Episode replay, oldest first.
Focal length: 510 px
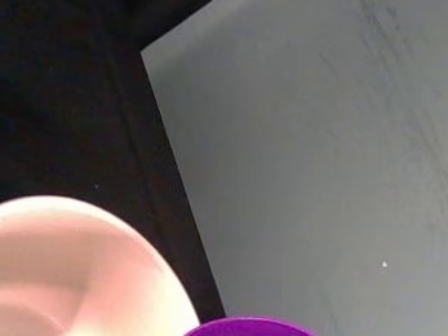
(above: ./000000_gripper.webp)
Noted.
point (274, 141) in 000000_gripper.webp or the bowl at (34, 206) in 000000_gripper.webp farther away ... point (274, 141) in 000000_gripper.webp
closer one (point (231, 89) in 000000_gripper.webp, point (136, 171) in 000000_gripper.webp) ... point (136, 171) in 000000_gripper.webp
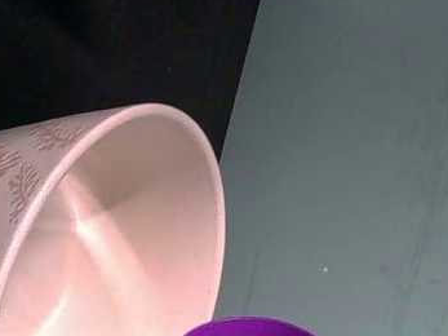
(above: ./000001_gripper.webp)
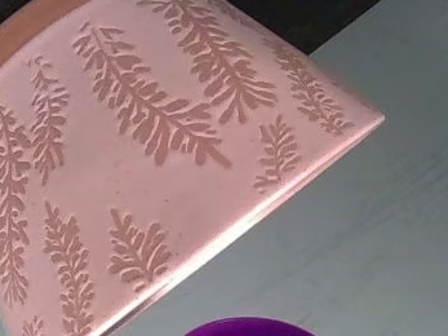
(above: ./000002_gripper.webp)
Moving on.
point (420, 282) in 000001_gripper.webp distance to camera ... 0.591 m
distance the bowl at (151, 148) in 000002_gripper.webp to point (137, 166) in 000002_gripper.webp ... 0.005 m
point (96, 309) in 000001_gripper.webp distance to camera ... 0.225 m
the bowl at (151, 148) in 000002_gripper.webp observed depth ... 0.105 m
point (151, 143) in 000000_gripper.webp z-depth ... 0.430 m
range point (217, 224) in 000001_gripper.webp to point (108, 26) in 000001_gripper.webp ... 0.114 m
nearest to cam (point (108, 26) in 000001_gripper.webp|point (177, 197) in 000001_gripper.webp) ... point (177, 197) in 000001_gripper.webp
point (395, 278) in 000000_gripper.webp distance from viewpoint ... 0.611 m
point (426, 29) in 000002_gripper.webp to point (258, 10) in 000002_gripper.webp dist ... 0.520 m
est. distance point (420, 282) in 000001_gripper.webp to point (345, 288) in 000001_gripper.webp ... 0.087 m
